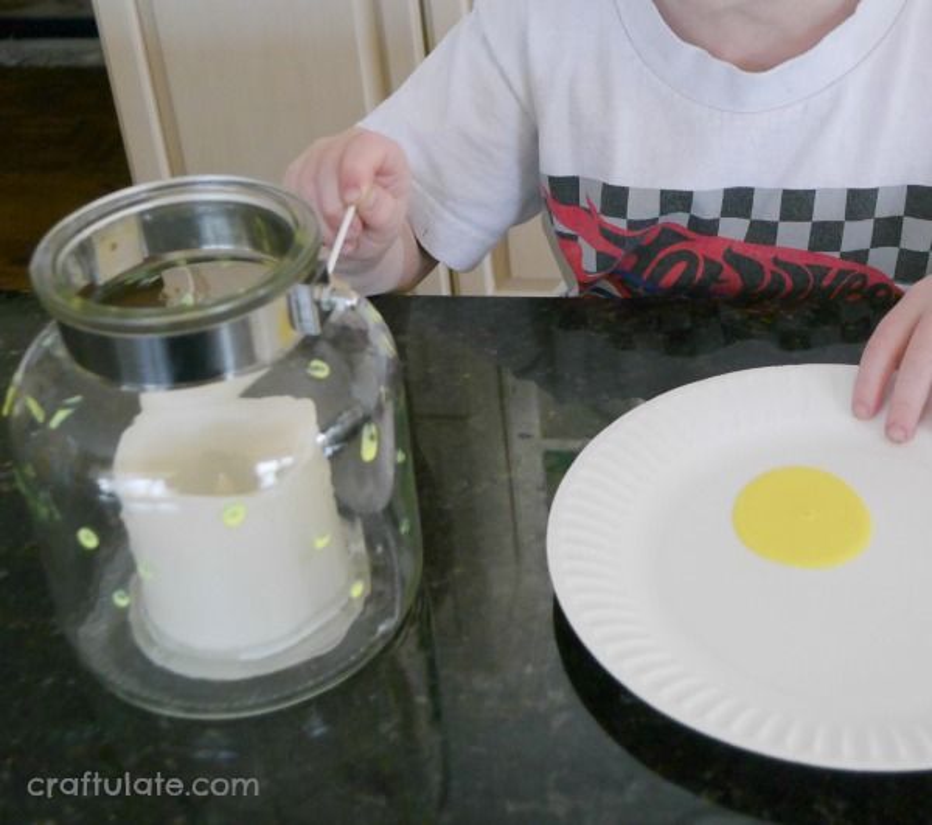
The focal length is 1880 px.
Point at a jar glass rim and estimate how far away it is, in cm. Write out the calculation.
Location: (151, 204)
Opposite edges: (33, 278), (319, 232)
Size in the image = √((319 − 33)² + (278 − 232)²) = 290 px
Actual size ≈ 11.0 cm
Distance = focal length × actual size ÷ size in the image = 1880 × 11.0 ÷ 290 = 71.3 cm
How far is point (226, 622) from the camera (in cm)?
74.2
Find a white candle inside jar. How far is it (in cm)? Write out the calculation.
Location: (230, 524)
Opposite edges: (196, 390), (267, 654)
Size in the image = √((267 − 196)² + (654 − 390)²) = 273 px
Actual size ≈ 10.7 cm
Distance = focal length × actual size ÷ size in the image = 1880 × 10.7 ÷ 273 = 73.7 cm
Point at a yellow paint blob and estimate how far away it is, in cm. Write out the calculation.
Location: (802, 518)
Opposite edges: (735, 507), (870, 530)
Size in the image = √((870 − 735)² + (530 − 507)²) = 137 px
Actual size ≈ 5.8 cm
Distance = focal length × actual size ÷ size in the image = 1880 × 5.8 ÷ 137 = 79.6 cm
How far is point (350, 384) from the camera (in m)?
0.76
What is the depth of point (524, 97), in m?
1.14
